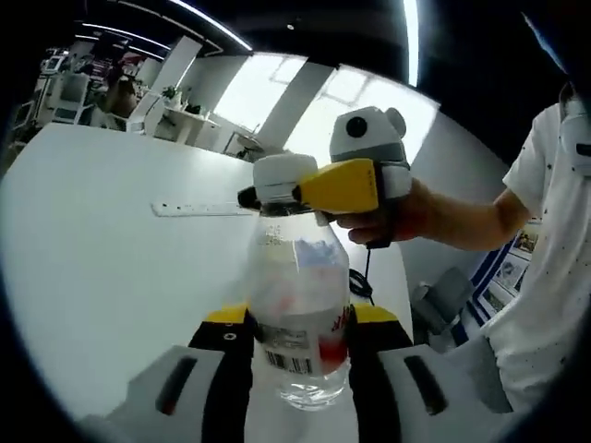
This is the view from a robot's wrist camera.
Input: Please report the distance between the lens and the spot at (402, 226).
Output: Approximately 7.4in.
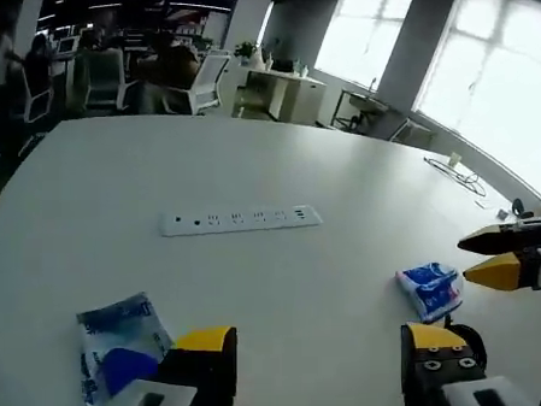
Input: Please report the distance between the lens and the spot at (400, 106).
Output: Approximately 99.2in.
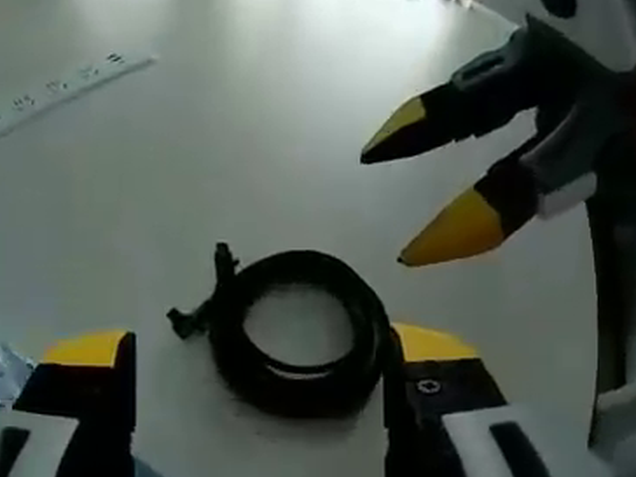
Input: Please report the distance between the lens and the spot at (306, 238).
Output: Approximately 10.4in.
